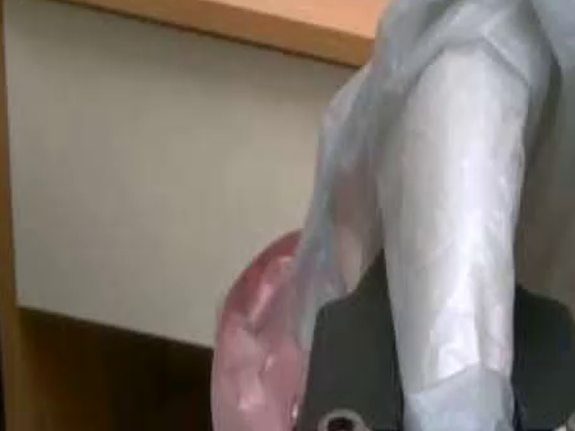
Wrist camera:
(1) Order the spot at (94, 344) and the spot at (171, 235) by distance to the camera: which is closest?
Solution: The spot at (171, 235) is closer.
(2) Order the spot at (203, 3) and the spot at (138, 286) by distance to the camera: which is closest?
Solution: The spot at (203, 3) is closer.
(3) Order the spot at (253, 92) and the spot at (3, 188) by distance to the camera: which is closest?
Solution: The spot at (253, 92) is closer.
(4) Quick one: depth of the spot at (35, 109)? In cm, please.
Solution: It's about 38.9 cm away.
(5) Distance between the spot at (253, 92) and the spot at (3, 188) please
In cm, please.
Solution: 16.6 cm or so.
